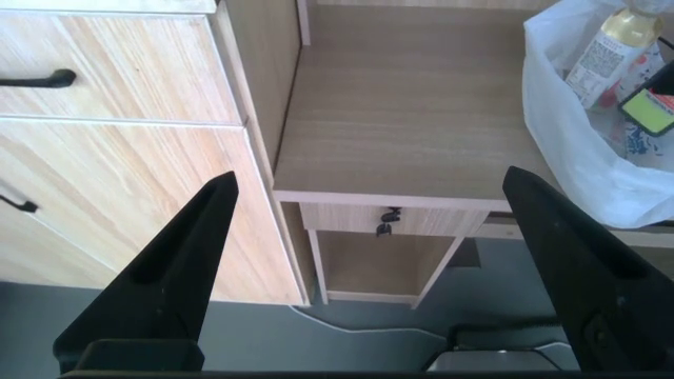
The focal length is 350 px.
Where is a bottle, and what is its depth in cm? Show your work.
Pixel: (630, 31)
Opposite edges: (601, 28), (634, 60)
Size in pixels = sqrt((634 - 601)^2 + (60 - 28)^2) = 46 px
True size: about 5.9 cm
Distance from the camera = focal length * true size / size in pixels = 350 * 5.9 / 46 = 44.9 cm
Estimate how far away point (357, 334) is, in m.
1.048
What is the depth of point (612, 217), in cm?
41.4
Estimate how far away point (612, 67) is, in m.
0.478
